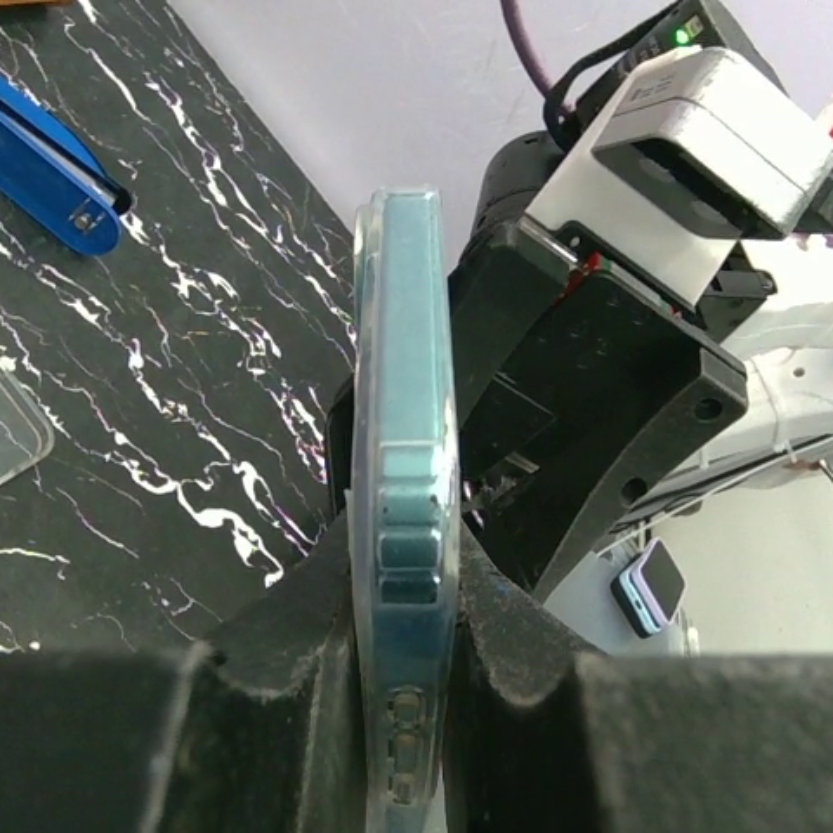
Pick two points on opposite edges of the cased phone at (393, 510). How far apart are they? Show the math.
Actual span ≈ 1.2 cm
Endpoints: (348, 512), (459, 509)
Span in pixels = √((459 − 348)² + (512 − 509)²) = 111 px
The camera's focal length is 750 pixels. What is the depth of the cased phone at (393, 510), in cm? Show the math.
Distance from the camera = focal length × actual span / span in pixels = 750 × 1.2 / 111 = 8.1 cm
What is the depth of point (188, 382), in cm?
47.4
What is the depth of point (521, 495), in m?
0.248
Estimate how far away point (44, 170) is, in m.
0.410
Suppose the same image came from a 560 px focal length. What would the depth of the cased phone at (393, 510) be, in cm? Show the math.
Distance from the camera = focal length × actual span / span in pixels = 560 × 1.2 / 111 = 6.1 cm
